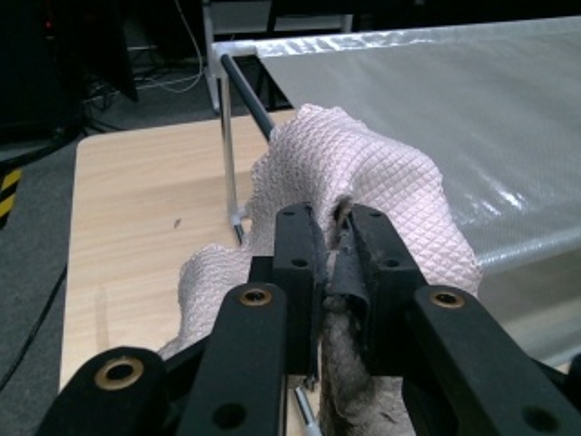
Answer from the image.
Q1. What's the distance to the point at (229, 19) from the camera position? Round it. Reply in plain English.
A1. It's roughly 193 cm from the lens.

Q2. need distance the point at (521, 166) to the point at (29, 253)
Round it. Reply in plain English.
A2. About 133 cm apart.

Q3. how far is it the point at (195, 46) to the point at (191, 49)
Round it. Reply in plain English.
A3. Around 6 cm.

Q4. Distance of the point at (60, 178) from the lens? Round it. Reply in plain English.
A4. Close to 145 cm.

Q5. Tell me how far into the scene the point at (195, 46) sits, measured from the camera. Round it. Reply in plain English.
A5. That's 207 cm.

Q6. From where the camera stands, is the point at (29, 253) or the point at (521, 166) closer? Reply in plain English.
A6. The point at (521, 166) is closer to the camera.

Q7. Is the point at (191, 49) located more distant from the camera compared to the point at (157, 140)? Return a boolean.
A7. True

